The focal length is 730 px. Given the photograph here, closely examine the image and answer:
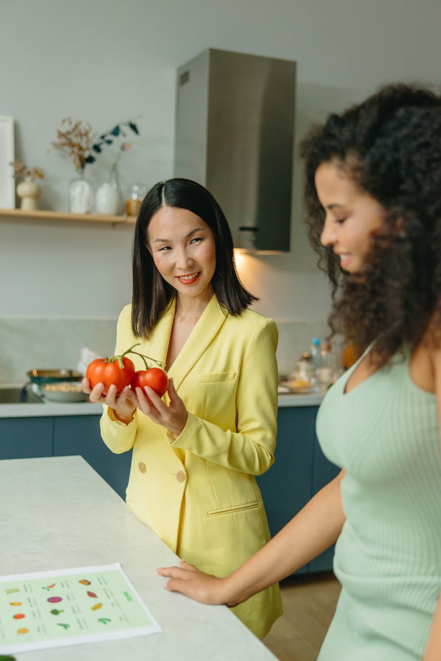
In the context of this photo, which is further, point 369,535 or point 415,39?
point 415,39

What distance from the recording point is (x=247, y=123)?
3.41m

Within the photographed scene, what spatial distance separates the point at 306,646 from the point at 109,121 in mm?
2461

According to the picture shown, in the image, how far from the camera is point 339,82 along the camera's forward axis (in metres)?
3.97

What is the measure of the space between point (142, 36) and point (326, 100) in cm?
105

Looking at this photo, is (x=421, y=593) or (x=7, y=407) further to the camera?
(x=7, y=407)

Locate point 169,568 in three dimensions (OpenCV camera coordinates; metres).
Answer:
(-0.09, 0.40, 1.22)

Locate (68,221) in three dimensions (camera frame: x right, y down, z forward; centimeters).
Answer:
(-72, -52, 347)

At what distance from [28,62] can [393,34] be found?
203 centimetres

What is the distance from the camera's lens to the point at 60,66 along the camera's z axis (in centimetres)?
340

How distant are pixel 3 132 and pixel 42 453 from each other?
4.79ft

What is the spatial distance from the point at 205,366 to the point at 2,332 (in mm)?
1981

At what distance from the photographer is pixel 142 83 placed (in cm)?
356

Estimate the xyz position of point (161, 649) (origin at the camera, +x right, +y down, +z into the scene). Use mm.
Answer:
(-80, 429, 987)

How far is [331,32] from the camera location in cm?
392

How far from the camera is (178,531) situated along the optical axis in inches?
63.2

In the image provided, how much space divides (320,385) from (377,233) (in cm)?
295

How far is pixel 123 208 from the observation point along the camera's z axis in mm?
3531

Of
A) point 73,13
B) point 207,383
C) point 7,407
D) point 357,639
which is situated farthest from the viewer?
point 73,13

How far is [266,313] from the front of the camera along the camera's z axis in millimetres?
3919

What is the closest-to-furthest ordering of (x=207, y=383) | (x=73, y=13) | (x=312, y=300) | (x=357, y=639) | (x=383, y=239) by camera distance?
(x=383, y=239)
(x=357, y=639)
(x=207, y=383)
(x=73, y=13)
(x=312, y=300)

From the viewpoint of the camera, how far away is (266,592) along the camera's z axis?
62.4 inches

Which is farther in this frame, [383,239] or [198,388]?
[198,388]
